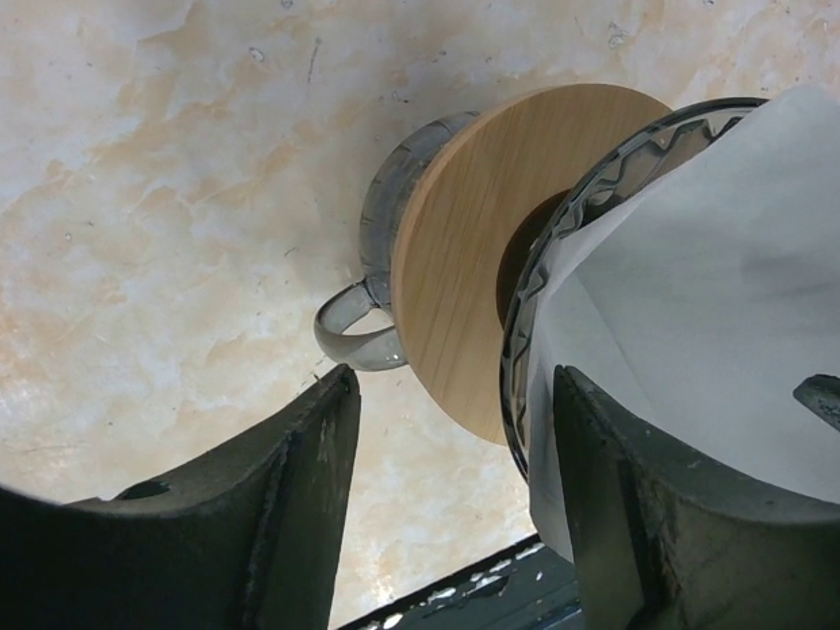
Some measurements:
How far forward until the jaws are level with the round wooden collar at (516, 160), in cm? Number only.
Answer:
6
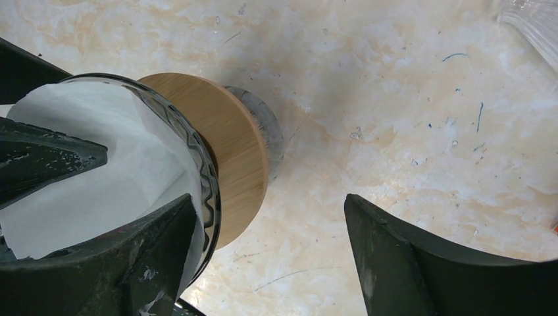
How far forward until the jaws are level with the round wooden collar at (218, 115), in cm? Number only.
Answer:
5
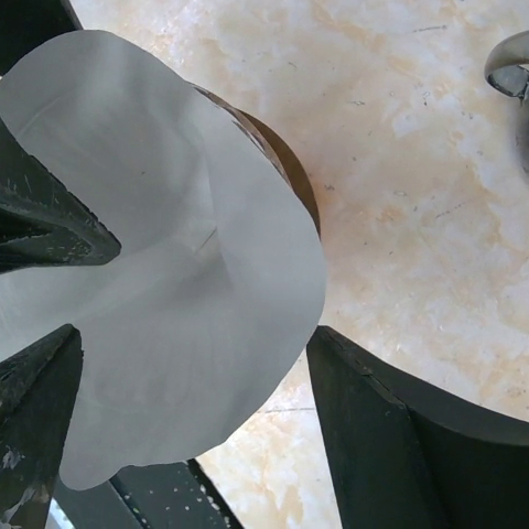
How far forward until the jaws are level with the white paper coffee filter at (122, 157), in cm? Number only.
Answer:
3
